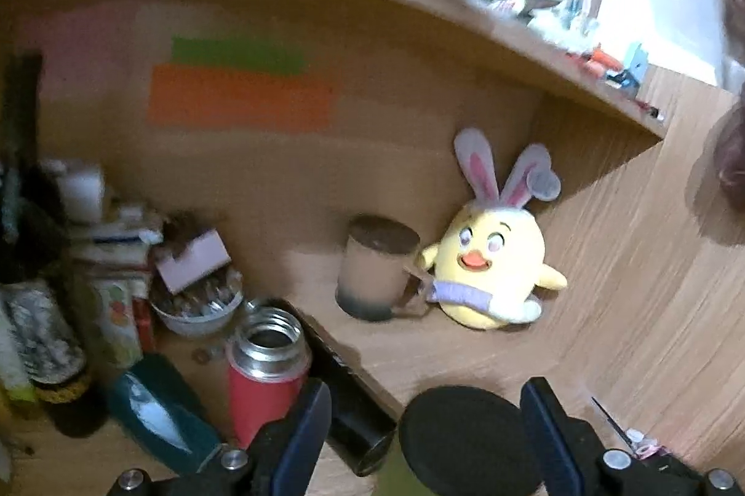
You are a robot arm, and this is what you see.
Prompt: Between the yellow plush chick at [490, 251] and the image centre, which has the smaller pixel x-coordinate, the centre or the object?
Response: the centre

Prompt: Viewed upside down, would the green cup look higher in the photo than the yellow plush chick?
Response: yes

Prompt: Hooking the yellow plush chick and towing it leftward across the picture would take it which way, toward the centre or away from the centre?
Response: toward the centre

